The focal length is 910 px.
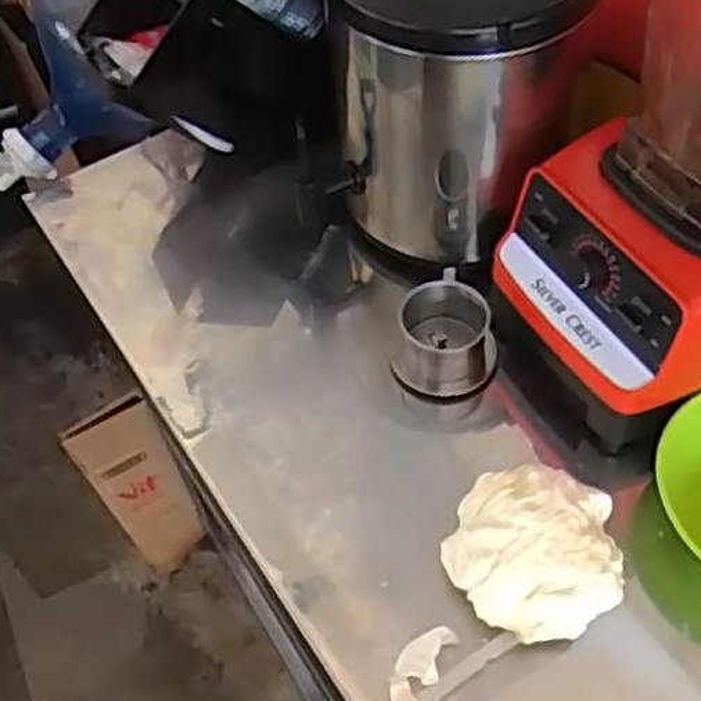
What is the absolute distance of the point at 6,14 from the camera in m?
1.54

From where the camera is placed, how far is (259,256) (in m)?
0.94

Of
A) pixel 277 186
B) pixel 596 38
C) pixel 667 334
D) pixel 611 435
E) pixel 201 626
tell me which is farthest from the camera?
pixel 201 626

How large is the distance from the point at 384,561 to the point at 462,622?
0.238ft

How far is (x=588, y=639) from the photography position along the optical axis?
62.5 centimetres

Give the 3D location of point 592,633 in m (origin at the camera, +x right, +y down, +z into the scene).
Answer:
(0.165, 0.192, 0.627)

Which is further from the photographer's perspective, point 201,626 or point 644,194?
point 201,626

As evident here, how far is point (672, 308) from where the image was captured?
61.4cm

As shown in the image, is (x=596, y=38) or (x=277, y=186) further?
(x=277, y=186)

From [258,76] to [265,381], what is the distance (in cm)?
29.6

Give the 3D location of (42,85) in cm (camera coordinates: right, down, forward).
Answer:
(-56.8, -49.1, 166.3)

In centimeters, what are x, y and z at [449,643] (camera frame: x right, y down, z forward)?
(6.8, 20.0, 63.3)

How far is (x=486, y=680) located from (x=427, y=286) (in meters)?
0.31

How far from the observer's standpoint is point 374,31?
64.2cm

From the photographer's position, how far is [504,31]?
623 mm

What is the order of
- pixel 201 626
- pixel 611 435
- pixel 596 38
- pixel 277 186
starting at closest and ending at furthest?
1. pixel 611 435
2. pixel 596 38
3. pixel 277 186
4. pixel 201 626

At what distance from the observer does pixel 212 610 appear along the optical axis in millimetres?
1477

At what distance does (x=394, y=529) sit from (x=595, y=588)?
154 mm

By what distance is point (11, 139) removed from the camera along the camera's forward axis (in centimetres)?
107.0

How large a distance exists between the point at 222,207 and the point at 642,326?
0.46 m

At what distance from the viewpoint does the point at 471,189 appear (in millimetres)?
790

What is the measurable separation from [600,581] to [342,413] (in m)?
0.25

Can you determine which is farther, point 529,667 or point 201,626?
point 201,626
